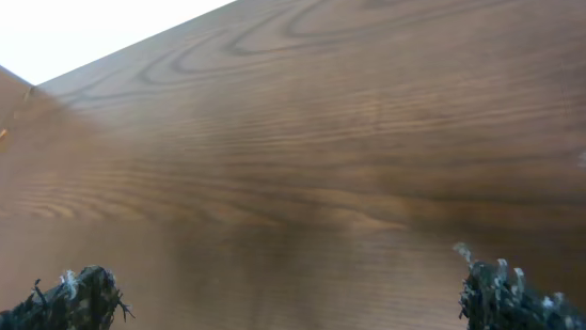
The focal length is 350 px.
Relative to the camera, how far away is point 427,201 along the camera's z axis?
24.2 cm

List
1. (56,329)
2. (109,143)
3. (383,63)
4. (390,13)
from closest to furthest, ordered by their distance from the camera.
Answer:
1. (56,329)
2. (383,63)
3. (390,13)
4. (109,143)

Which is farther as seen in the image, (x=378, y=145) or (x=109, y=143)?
(x=109, y=143)

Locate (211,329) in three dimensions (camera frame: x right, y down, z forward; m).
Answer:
(-0.067, 0.135, 0.279)

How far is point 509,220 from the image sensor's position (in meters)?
0.212

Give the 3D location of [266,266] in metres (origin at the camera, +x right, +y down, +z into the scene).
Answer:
(-0.022, 0.083, 0.282)

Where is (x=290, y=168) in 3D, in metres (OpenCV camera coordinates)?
(-0.002, 0.003, 0.318)

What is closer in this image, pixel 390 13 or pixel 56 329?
pixel 56 329

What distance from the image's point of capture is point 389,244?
0.792 ft

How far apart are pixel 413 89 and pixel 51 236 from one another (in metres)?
0.508

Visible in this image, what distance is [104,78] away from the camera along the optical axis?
2.140 ft

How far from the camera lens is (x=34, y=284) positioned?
444mm

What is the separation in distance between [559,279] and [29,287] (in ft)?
1.867

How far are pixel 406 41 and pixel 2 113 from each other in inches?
37.93

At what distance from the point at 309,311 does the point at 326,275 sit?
0.093ft

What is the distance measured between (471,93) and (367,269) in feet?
0.501

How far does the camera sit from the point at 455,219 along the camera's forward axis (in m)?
0.228

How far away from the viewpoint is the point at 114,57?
67.8 centimetres

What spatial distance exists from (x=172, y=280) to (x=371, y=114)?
0.789 ft

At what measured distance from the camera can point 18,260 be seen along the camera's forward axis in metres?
0.496

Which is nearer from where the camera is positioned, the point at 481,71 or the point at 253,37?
the point at 481,71

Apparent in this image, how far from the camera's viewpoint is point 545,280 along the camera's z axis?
190 mm

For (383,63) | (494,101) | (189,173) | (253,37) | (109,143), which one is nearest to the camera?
(494,101)
